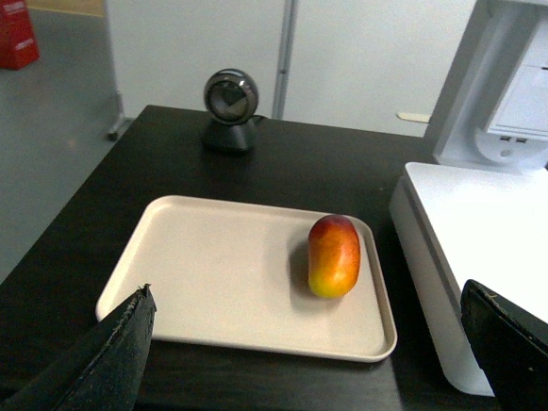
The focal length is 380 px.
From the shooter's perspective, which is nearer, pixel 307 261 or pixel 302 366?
pixel 302 366

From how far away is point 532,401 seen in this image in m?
0.077

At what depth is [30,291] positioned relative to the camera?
0.391 m

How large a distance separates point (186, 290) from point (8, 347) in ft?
0.553

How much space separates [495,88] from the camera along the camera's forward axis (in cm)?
51.2

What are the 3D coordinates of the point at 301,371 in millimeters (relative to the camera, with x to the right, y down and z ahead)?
(26, 157, 354)

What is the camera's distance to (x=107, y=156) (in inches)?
24.34

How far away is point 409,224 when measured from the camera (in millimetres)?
464

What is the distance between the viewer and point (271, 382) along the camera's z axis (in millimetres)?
343

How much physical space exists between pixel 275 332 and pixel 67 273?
0.784 ft

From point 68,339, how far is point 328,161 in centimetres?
48.5

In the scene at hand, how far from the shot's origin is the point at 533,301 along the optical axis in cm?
33.8

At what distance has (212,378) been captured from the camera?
1.117 ft

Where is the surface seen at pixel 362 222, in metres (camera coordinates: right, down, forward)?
(0.121, 0.024, 0.521)

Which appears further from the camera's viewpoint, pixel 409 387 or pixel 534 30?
pixel 534 30

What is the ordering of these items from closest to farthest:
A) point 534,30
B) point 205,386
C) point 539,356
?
point 539,356 → point 205,386 → point 534,30

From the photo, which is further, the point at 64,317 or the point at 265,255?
the point at 265,255

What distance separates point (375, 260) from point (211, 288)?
0.201 meters

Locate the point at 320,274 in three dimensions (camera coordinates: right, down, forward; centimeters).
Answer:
(4.9, 7.3, 39.9)

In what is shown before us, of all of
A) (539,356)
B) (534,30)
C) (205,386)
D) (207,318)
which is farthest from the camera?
(534,30)

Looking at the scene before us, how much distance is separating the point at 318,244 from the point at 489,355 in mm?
334

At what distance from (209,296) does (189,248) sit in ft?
0.264

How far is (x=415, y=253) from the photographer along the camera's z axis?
0.434m
